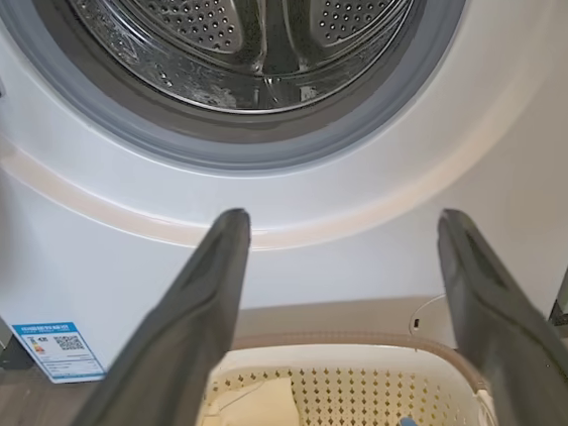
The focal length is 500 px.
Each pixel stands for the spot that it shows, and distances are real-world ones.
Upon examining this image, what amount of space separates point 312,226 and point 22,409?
1.491ft

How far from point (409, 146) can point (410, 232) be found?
8.7 cm

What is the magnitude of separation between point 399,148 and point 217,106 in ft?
0.543

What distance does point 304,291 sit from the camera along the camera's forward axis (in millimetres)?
513

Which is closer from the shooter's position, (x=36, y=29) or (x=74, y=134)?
(x=36, y=29)

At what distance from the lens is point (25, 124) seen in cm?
40.6

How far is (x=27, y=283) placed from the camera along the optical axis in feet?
1.689

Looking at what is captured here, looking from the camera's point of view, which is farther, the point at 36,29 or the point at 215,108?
the point at 215,108

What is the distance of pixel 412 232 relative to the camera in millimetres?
452

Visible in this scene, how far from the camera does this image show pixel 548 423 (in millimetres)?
63

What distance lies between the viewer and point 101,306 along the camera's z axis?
1.763 feet

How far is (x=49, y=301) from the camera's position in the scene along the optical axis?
0.532 metres

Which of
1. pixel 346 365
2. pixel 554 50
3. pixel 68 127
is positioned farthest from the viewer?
pixel 346 365

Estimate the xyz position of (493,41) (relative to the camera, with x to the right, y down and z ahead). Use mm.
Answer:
(153, -124, 337)

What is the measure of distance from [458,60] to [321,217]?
0.621ft

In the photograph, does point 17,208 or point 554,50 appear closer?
point 554,50

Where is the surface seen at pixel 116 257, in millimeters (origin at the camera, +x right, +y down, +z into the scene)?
(-152, 40, 484)

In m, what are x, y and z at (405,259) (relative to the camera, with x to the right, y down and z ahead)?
(0.117, 0.046, 0.478)

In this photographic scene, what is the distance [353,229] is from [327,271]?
0.190 ft

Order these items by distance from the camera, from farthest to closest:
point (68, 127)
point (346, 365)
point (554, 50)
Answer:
point (346, 365) > point (68, 127) > point (554, 50)

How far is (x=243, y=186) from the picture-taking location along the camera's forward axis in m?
0.443

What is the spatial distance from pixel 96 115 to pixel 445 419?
39.3 centimetres

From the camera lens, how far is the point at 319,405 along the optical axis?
0.524m
